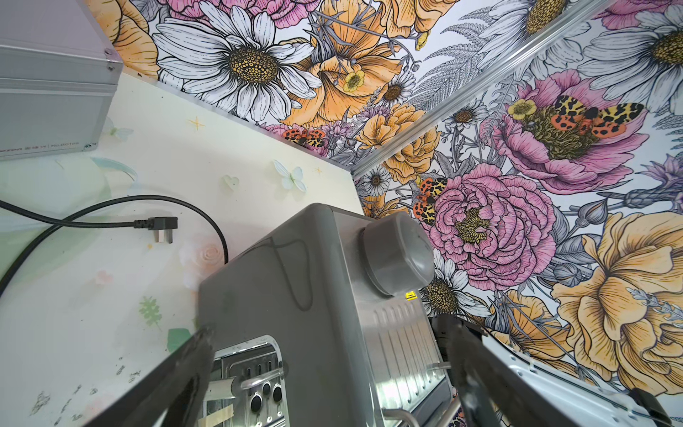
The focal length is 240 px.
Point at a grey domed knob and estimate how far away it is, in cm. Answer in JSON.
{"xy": [395, 241], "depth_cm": 21.9}
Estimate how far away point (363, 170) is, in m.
1.016
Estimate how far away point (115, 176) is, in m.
0.356
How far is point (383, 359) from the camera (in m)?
0.201
